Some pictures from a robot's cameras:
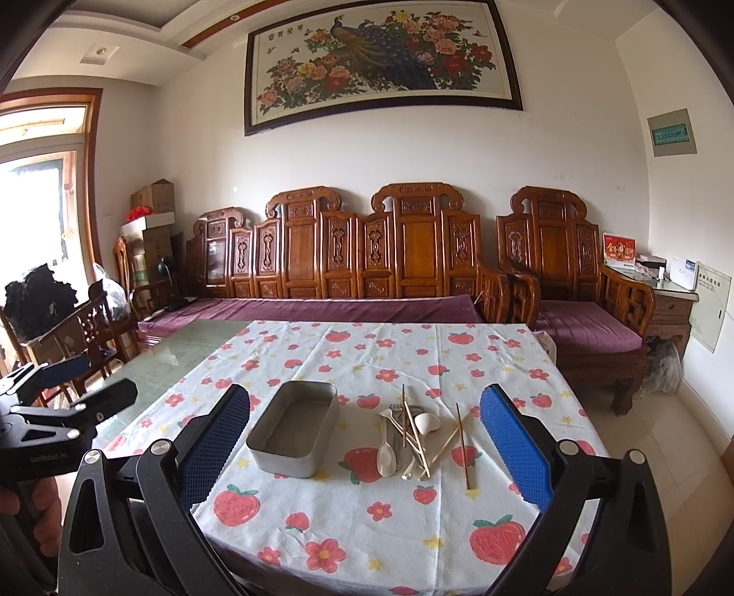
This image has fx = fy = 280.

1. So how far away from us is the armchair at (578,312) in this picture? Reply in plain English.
The image puts the armchair at (578,312) at a depth of 1115 millimetres.
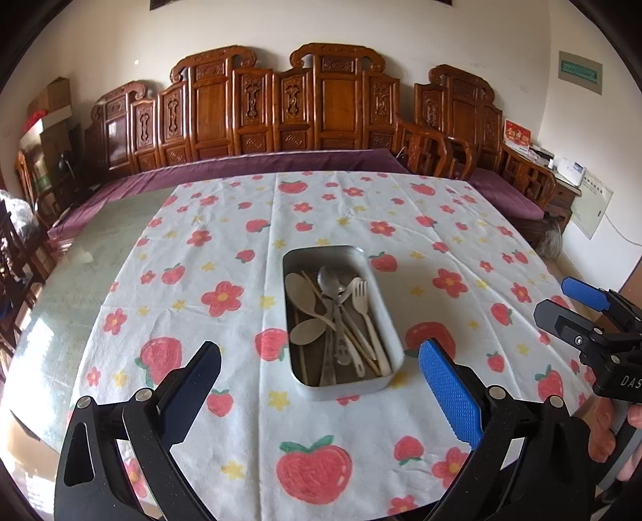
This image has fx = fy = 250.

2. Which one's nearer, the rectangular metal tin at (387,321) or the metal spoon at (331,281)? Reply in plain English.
For the rectangular metal tin at (387,321) versus the metal spoon at (331,281), closer to the camera is the rectangular metal tin.
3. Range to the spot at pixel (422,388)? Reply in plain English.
From the lens, the spot at pixel (422,388) is about 266 millimetres away.
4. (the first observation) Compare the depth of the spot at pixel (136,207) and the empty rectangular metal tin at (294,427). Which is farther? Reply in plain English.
Of the spot at pixel (136,207) and the empty rectangular metal tin at (294,427), the one sitting further away is the spot at pixel (136,207).
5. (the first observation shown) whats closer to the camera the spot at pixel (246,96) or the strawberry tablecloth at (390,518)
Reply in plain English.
Comparing how far the spot at pixel (246,96) and the strawberry tablecloth at (390,518) are from the camera, the nearer is the strawberry tablecloth at (390,518).
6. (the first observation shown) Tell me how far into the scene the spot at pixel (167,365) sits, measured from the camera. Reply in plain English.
The camera is separated from the spot at pixel (167,365) by 741 millimetres.
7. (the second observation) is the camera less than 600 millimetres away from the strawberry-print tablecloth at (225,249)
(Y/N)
Y
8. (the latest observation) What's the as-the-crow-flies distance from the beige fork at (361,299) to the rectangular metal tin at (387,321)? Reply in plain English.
Measured in 3D, the distance from the beige fork at (361,299) to the rectangular metal tin at (387,321) is 82 millimetres.
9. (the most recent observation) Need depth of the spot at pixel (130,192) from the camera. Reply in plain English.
As far as I can tell, the spot at pixel (130,192) is 932 millimetres from the camera.
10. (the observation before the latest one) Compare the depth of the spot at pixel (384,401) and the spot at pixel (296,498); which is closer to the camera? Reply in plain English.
The spot at pixel (384,401) and the spot at pixel (296,498) differ in depth, and the closer of them is the spot at pixel (296,498).
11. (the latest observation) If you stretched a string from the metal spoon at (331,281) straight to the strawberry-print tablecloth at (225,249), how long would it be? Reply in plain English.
The metal spoon at (331,281) and the strawberry-print tablecloth at (225,249) sit about 229 millimetres from each other.
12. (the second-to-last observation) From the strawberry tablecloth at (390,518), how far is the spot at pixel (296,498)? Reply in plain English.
Measured in 3D, the distance from the strawberry tablecloth at (390,518) to the spot at pixel (296,498) is 145 millimetres.
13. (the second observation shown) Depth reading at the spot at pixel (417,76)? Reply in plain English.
Along the camera's viewing axis, the spot at pixel (417,76) is 1032 millimetres out.
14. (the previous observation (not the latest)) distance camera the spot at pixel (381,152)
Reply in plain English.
Looking through the camera, the spot at pixel (381,152) is about 1474 millimetres away.
